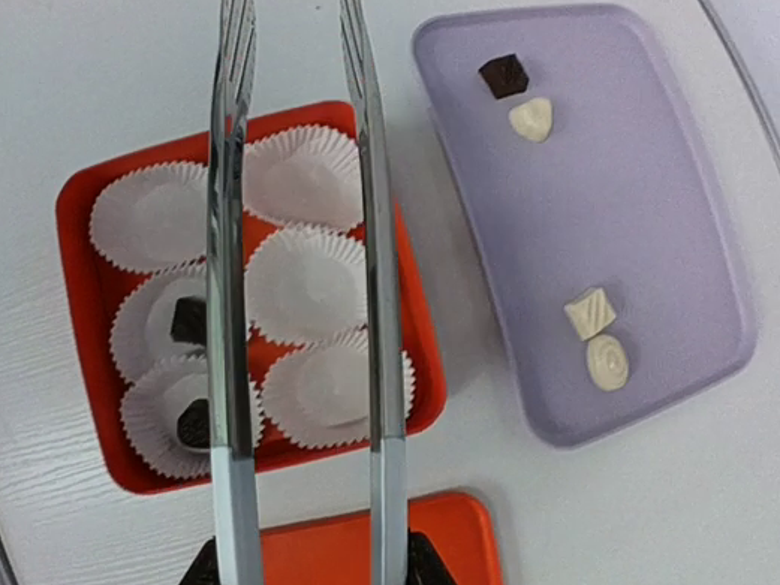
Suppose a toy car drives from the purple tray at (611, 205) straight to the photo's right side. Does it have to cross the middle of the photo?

No.

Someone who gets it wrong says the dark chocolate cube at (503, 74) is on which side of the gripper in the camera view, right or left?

Left.

